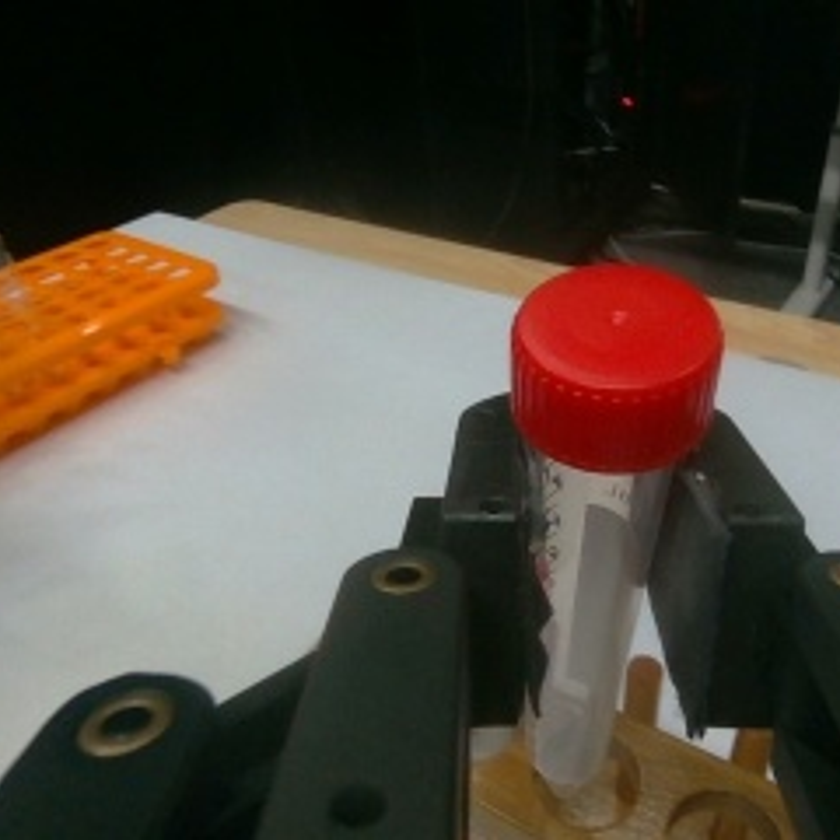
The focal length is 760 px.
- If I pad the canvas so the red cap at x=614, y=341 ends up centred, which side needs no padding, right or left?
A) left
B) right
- A
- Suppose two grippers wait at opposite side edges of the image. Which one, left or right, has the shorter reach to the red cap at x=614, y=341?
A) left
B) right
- B
